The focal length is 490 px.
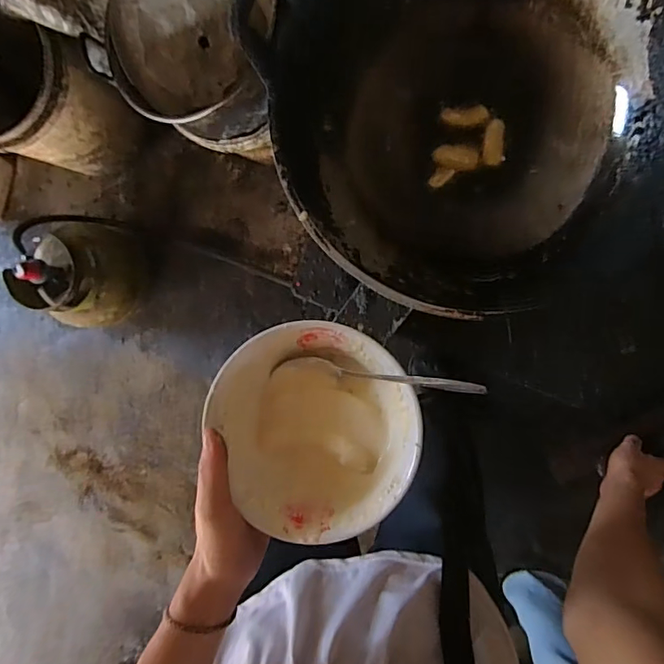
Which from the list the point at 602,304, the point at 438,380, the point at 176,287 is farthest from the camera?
the point at 176,287

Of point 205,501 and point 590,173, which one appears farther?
point 590,173

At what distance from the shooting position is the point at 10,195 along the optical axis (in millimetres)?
1653

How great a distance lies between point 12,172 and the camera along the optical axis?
1.633 meters

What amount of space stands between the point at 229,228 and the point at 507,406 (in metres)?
0.948

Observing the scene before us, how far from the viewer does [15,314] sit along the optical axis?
166.1 cm

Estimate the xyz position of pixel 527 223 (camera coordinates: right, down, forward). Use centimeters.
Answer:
(24.1, -13.1, 59.6)

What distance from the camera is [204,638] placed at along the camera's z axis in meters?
0.360

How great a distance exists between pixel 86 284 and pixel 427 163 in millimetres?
964

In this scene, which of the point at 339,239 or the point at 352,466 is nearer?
the point at 352,466

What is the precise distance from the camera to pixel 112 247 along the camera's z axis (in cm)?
139.0

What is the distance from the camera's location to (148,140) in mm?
1499

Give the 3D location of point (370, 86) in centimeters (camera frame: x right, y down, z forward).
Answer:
(4.9, -30.1, 61.8)

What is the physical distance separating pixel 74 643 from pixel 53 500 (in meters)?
0.499

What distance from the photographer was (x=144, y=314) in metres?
1.538

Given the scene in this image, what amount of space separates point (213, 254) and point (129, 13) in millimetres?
638

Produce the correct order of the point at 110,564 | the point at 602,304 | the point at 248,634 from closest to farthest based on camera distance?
the point at 248,634, the point at 602,304, the point at 110,564

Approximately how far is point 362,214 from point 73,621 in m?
1.836

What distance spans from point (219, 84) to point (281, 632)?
39.22 inches

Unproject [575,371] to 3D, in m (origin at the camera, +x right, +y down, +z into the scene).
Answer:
(0.396, 0.064, 0.778)

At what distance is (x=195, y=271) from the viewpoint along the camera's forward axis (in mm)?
1510

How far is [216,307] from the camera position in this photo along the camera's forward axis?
1.507 metres

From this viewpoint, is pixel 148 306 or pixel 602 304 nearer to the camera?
pixel 602 304
